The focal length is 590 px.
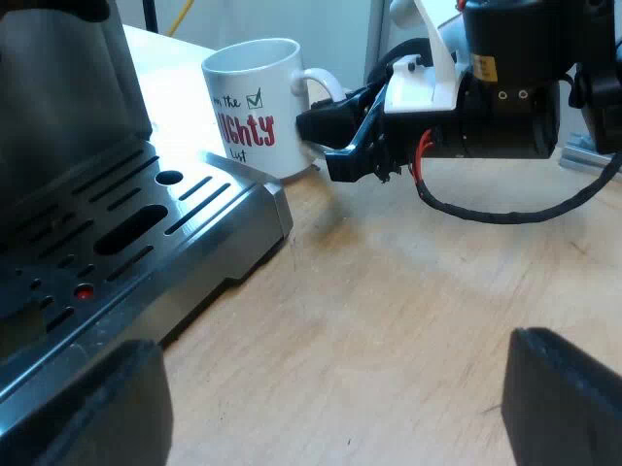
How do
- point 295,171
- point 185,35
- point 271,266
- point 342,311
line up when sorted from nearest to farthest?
point 342,311 → point 271,266 → point 295,171 → point 185,35

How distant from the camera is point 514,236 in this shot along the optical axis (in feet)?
1.546

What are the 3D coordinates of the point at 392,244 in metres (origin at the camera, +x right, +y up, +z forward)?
(0.057, 0.003, 0.457)

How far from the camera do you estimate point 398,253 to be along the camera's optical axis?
44.8 centimetres

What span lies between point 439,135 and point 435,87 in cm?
3.1

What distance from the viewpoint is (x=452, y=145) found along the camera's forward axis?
38.9 centimetres

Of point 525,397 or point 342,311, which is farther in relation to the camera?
point 342,311

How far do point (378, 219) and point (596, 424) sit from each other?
1.307 ft

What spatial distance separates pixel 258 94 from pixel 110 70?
0.104 meters

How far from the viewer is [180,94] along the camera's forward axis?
634 mm

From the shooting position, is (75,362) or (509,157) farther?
(509,157)

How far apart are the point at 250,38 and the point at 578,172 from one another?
1065mm

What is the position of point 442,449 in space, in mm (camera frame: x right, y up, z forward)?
(67, -110, 323)

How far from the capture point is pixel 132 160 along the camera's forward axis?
425 millimetres

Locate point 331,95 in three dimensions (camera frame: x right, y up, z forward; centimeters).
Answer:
(1.0, 11.4, 44.3)

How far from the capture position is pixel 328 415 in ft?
1.101

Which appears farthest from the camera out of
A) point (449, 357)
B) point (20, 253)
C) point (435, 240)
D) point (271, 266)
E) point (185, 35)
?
point (185, 35)

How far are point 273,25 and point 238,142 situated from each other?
1013 millimetres

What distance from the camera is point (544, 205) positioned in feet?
1.661

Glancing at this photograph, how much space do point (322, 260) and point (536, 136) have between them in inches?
6.70

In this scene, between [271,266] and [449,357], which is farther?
[271,266]

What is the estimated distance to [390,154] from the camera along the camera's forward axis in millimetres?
414

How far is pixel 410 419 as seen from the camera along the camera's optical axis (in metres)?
0.336
